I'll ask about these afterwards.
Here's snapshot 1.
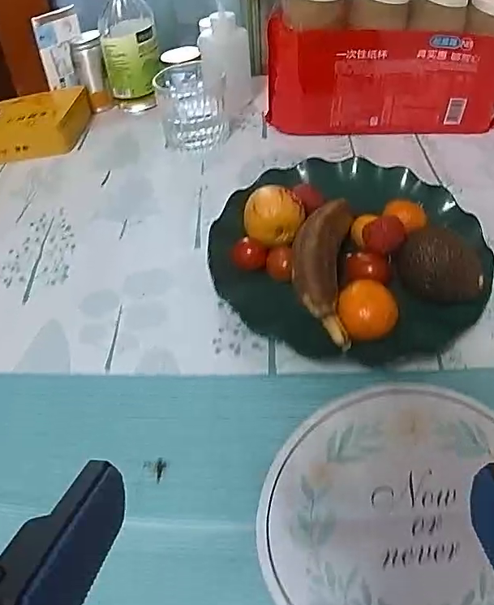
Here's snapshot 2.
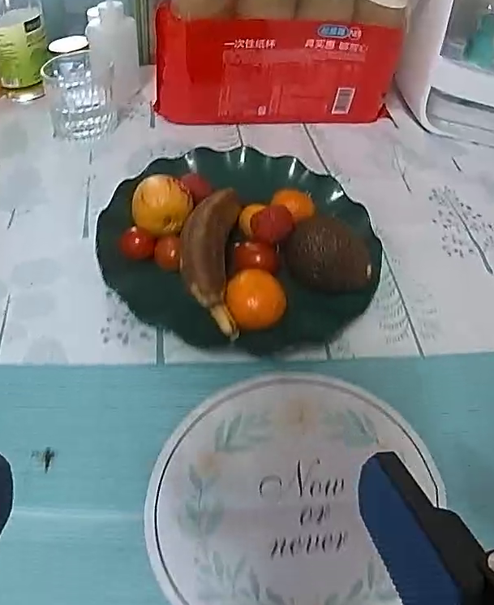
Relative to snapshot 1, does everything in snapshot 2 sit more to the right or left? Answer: left
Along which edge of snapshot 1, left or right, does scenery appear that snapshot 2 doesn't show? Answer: left
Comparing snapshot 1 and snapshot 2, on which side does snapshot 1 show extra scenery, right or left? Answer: left
